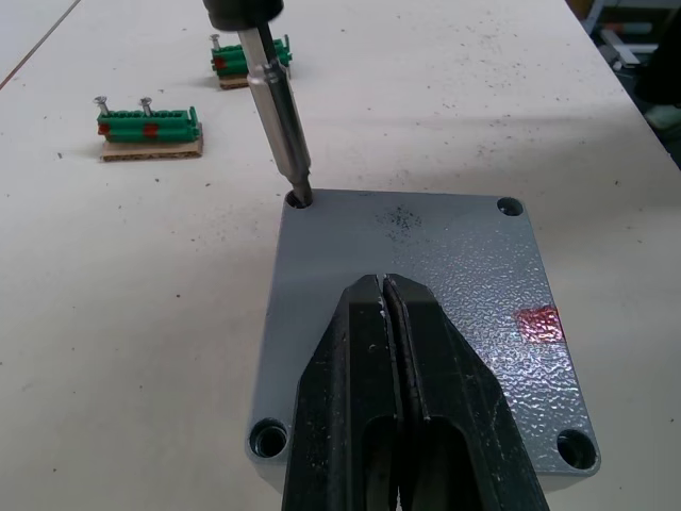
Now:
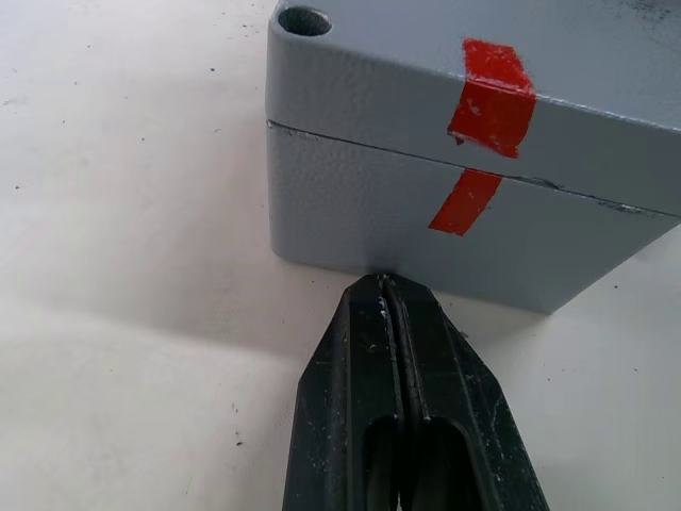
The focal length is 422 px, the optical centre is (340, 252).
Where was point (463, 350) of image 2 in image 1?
on the gripper
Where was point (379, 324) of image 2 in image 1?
on the gripper
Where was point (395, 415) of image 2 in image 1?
on the gripper
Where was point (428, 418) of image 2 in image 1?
on the gripper
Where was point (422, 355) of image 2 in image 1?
on the gripper
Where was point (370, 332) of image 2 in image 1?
on the gripper
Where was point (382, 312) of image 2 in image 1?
on the gripper
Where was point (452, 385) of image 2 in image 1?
on the gripper
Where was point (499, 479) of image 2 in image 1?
on the gripper
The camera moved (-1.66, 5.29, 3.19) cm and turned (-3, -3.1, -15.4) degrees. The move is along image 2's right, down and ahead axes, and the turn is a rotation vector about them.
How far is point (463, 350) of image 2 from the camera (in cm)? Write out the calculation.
Match in image 1: it moves with the camera, so can't triangulate
Depth by eye: about 6.6 cm
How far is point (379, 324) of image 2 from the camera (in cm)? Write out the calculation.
Match in image 1: it moves with the camera, so can't triangulate
Depth by eye: about 7.0 cm
